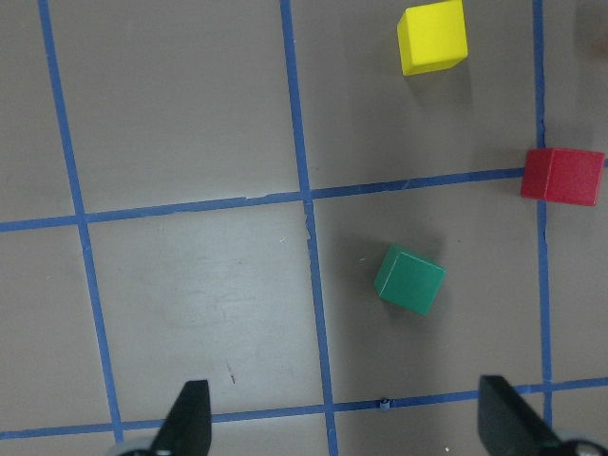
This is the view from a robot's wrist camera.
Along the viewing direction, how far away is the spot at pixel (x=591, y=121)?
The spot at pixel (x=591, y=121) has a depth from the camera of 44.0 centimetres.
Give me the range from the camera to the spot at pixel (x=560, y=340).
The z-distance from the camera to the spot at pixel (x=560, y=340) is 48.3 centimetres.
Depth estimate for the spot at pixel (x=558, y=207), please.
The picture puts the spot at pixel (x=558, y=207) at a depth of 45.6 centimetres.
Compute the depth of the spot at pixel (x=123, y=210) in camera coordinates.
Along the camera's viewing axis, the spot at pixel (x=123, y=210) is 46.5 centimetres out.
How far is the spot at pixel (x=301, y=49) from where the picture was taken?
The camera depth at the spot at pixel (x=301, y=49) is 43.0 centimetres.
